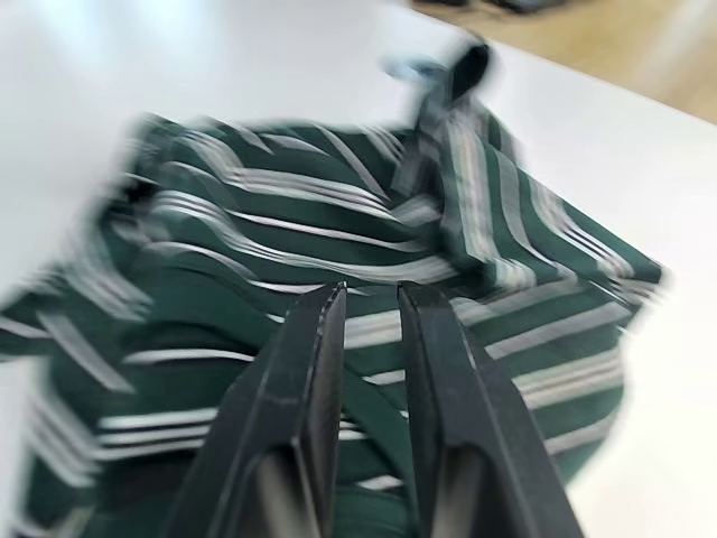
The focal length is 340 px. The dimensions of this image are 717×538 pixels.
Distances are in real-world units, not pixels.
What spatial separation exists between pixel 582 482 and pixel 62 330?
219 mm

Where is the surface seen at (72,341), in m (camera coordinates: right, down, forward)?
(-0.123, 0.025, 0.144)

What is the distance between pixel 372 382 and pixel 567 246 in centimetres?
13.5

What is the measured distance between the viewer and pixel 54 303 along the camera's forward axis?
6.10 inches

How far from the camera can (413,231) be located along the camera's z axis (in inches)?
7.59

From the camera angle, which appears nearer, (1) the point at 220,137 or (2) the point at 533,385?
(2) the point at 533,385

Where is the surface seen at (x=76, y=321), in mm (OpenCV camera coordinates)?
(-125, 17, 149)

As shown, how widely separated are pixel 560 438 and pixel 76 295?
0.714 ft

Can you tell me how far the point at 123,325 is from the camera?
0.145 meters

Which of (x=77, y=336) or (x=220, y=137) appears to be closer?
(x=77, y=336)

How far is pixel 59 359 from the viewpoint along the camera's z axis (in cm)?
14.1

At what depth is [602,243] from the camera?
0.194 meters

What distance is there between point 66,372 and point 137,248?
0.063 metres

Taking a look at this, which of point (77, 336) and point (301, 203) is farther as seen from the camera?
point (301, 203)

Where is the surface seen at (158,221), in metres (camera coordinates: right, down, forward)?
(-0.104, -0.031, 0.173)

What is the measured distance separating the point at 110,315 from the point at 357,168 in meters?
0.152

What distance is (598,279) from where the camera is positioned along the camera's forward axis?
0.179 metres

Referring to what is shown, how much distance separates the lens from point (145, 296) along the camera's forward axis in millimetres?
151

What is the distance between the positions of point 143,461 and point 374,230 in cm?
14.6

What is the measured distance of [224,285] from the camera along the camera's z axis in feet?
0.507

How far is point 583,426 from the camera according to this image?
137 mm
